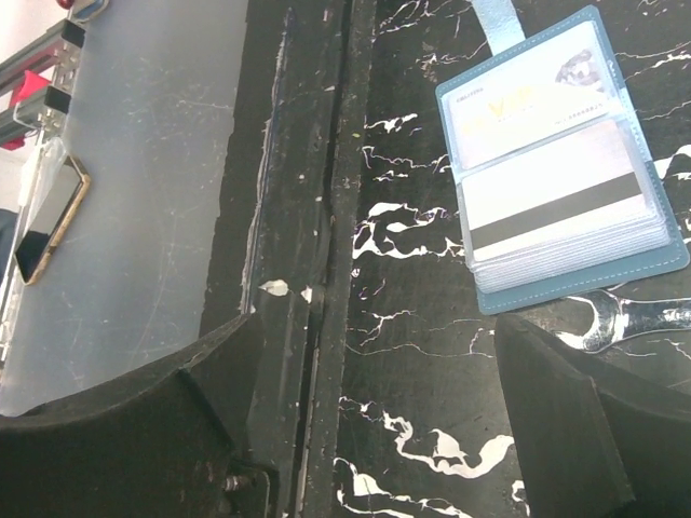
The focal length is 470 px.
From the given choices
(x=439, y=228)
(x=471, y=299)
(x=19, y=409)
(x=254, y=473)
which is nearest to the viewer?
(x=471, y=299)

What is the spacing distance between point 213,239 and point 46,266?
13.04 inches

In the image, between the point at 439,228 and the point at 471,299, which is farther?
the point at 439,228

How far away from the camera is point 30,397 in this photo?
1.884ft

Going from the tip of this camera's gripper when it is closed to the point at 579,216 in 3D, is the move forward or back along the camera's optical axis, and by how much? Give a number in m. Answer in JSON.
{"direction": "forward", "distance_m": 0.071}

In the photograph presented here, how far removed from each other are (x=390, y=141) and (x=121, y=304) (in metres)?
0.335

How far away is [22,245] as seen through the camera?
65.9 centimetres

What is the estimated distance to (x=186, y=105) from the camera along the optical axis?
0.511 meters

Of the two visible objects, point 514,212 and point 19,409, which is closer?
point 514,212

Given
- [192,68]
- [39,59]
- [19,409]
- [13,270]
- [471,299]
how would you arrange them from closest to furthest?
[471,299] → [192,68] → [19,409] → [13,270] → [39,59]

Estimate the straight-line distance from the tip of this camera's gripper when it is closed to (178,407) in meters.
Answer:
0.072

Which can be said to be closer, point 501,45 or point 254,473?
point 501,45

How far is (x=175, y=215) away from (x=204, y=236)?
59 mm

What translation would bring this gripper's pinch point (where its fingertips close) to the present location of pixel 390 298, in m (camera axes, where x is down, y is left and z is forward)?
(0.005, -0.019, 0.155)

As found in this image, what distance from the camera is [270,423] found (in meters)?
0.345

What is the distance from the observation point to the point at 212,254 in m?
0.425

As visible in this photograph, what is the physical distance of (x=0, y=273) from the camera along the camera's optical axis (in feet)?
3.084

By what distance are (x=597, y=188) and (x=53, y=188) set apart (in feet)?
2.175

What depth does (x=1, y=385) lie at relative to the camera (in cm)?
62.9

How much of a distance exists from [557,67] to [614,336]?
151 millimetres

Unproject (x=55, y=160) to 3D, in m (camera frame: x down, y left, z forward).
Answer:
(-0.139, 0.406, 0.690)

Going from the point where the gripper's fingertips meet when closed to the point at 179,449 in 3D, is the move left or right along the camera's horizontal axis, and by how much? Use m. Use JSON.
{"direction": "left", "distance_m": 0.042}

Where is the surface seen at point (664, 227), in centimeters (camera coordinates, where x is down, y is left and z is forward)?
(-1.5, -14.6, 20.1)

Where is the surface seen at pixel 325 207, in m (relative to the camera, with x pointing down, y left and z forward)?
(-0.039, 0.015, 0.361)

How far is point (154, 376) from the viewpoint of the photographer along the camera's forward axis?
0.095 meters

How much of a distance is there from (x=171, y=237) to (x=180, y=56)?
0.722 feet

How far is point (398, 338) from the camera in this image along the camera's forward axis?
29.4 centimetres
